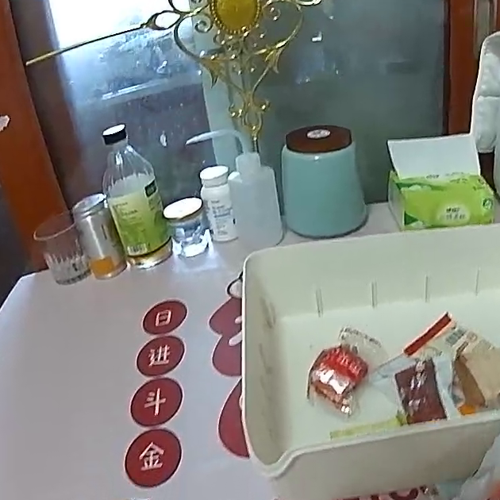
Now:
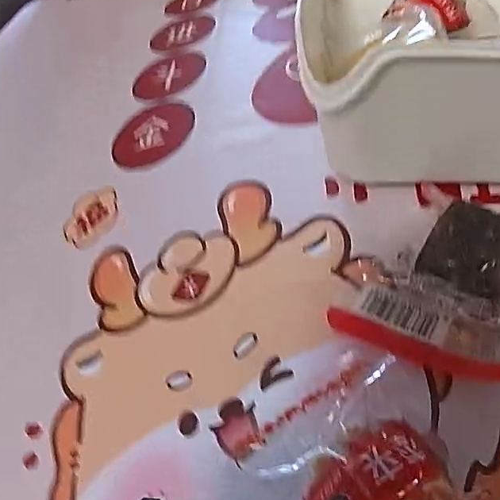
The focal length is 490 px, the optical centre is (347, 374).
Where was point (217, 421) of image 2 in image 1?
out of view
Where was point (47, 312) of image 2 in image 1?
out of view
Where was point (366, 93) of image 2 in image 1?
[289, 468]
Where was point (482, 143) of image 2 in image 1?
[365, 478]
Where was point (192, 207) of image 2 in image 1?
out of view
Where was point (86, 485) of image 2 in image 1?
out of view
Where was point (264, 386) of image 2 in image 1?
out of view
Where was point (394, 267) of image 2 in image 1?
out of view
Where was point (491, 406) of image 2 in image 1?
out of view
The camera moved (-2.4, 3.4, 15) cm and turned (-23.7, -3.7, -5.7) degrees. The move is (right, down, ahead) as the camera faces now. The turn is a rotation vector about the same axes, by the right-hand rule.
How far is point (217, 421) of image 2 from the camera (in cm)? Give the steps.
Match in image 1: out of view, so can't triangulate
Depth by eye ≈ 19.0 cm
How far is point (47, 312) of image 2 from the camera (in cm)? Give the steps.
Match in image 1: out of view, so can't triangulate
Depth by eye ≈ 21.5 cm
